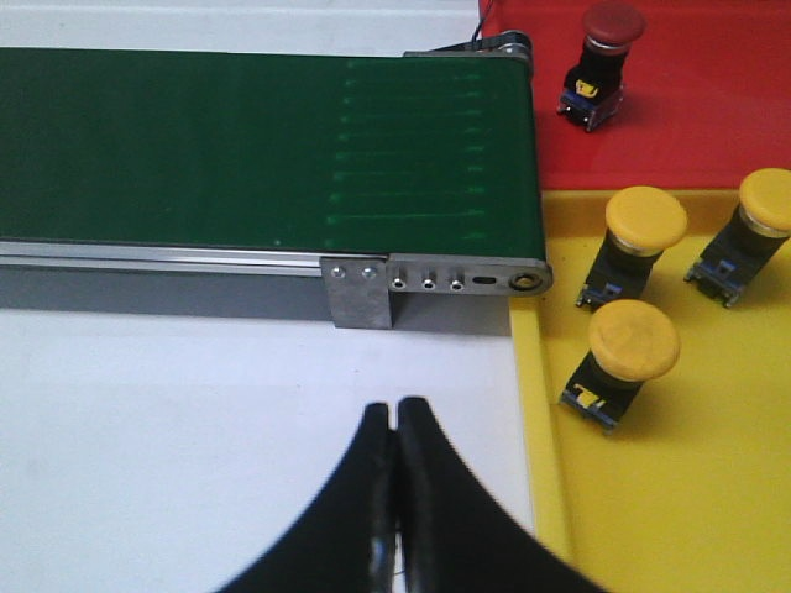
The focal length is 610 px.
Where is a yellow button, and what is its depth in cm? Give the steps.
Position in the image: (635, 345)
Endpoints: (590, 340), (679, 340)
Size in pixels = 679 - 590 = 89 px
Actual size ≈ 3.7 cm
Depth = focal length × actual size / size in pixels = 610 × 3.7 / 89 = 25.4 cm
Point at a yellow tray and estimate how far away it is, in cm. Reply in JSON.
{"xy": [674, 503], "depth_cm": 29.5}
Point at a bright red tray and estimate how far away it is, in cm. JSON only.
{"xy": [705, 117], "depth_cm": 43.2}
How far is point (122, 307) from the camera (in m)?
0.37
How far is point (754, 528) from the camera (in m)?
0.29
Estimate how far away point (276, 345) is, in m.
0.35
